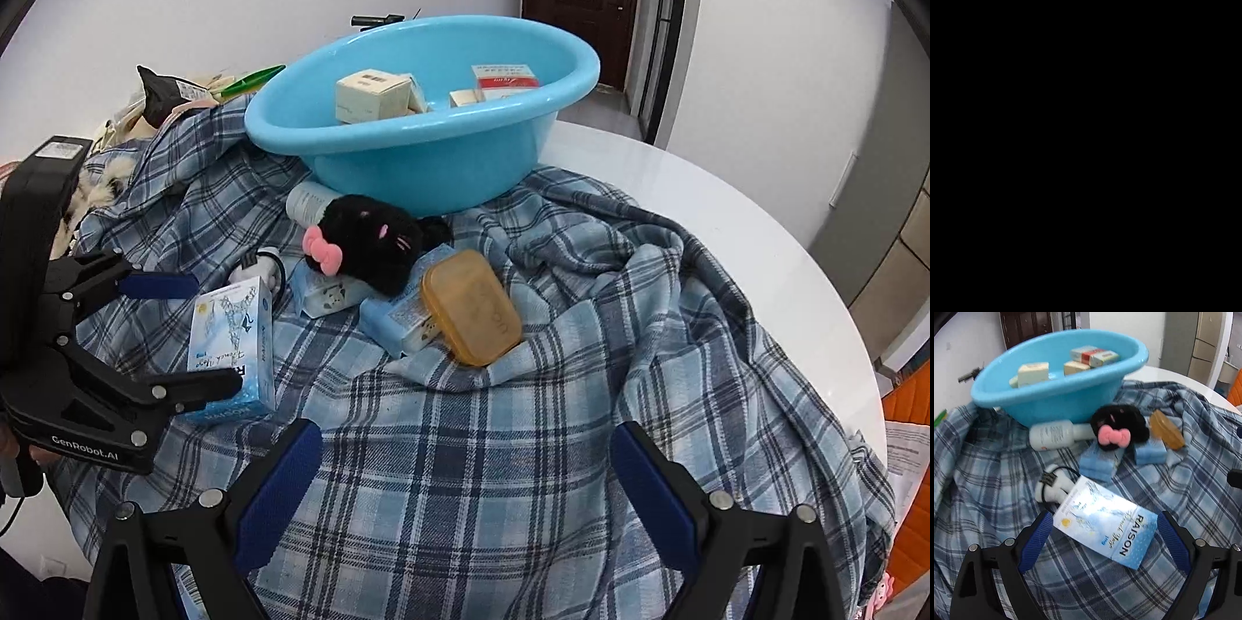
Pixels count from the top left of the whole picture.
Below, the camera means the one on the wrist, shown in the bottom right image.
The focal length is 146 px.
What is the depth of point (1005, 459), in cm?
18.0
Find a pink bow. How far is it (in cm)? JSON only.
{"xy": [1107, 435], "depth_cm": 14.3}
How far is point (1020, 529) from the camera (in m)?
0.139
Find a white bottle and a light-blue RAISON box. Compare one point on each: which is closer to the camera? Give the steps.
White bottle: at (1055, 435), depth ≈ 17.6 cm
Light-blue RAISON box: at (1105, 520), depth ≈ 12.2 cm
Depths: 12.2 < 17.6
Answer: light-blue RAISON box
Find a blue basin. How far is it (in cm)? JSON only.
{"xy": [1048, 392], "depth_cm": 10.9}
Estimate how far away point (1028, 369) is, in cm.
16.1
